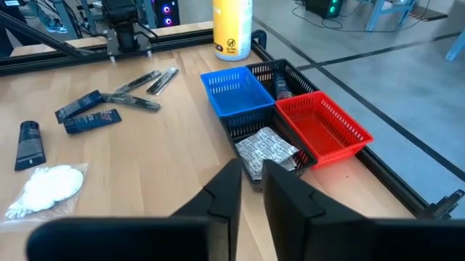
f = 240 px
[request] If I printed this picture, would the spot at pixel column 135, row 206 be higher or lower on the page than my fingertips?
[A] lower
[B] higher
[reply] [A]
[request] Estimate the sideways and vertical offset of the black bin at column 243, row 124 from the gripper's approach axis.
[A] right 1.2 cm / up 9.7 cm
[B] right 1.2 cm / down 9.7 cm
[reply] [B]
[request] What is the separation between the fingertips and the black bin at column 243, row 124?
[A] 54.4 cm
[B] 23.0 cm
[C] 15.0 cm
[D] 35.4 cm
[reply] [D]
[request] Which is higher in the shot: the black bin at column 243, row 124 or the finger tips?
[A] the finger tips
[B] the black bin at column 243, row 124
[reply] [B]
